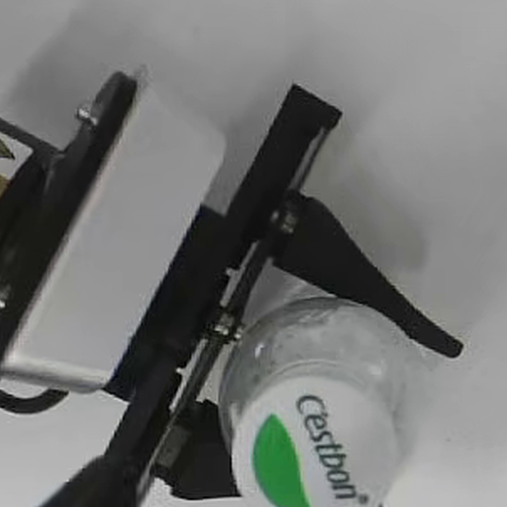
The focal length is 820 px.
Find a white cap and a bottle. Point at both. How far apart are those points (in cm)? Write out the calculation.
White cap: pixel (316, 449), depth ~ 15.8 cm
Bottle: pixel (324, 378), depth ~ 16.0 cm
Offset in the image plane ~ 1.4 cm
Depth offset = 16.0 - 15.8 = 0.2 cm
Distance = sqrt(offset in the image plane**2 + depth offset**2) = sqrt(1.4**2 + 0.2**2) = 1.4 cm
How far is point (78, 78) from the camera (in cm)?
32.4
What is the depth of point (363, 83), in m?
0.322
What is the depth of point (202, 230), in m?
0.249
